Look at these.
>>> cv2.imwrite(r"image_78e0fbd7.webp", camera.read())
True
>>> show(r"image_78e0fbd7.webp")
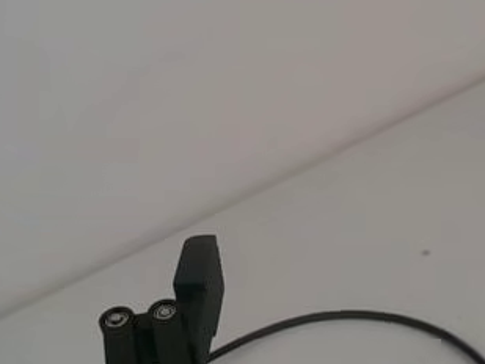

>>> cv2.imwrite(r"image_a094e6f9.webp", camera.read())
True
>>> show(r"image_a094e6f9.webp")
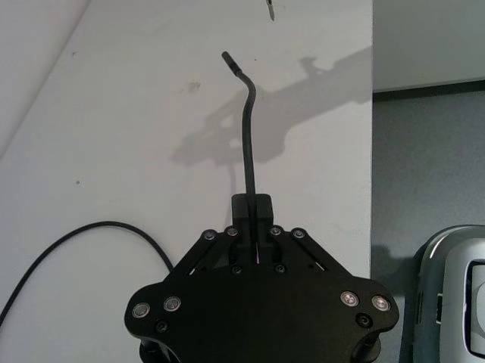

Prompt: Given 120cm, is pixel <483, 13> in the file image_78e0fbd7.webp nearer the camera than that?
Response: yes

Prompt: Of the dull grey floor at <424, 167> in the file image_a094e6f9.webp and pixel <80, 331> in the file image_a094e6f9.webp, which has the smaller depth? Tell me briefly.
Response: Pixel <80, 331> in the file image_a094e6f9.webp is closer to the camera.

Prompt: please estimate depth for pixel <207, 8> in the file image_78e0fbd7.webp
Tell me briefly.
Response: Depth: 45.6cm.

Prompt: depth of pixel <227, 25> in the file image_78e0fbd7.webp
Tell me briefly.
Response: Roughly 46.4cm from the viewpoint.

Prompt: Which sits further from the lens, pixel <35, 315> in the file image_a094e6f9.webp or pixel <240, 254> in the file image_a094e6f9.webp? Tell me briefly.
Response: Pixel <35, 315> in the file image_a094e6f9.webp is further away.

